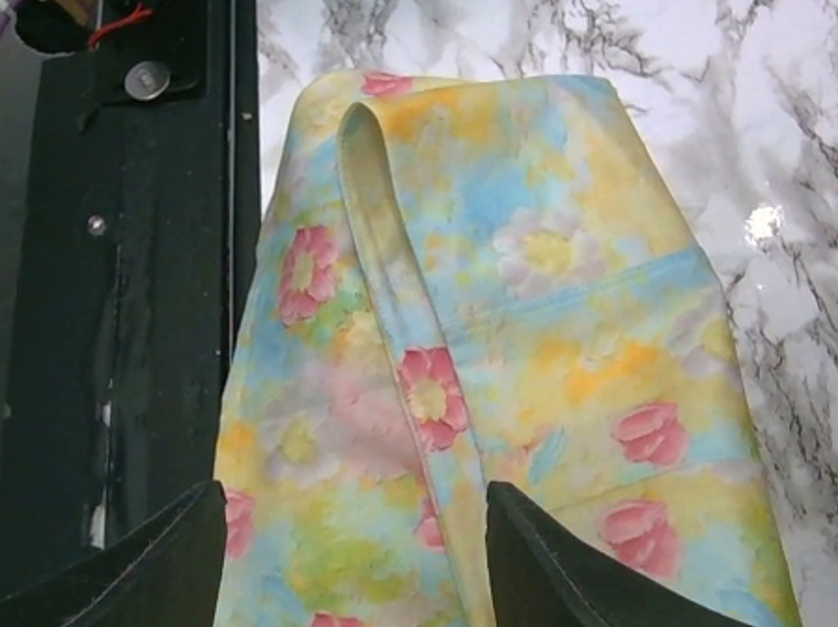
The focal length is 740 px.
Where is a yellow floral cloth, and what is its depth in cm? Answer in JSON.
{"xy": [488, 297], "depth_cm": 32.6}
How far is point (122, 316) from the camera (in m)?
0.41
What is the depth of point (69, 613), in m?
0.08
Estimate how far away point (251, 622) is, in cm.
34.2
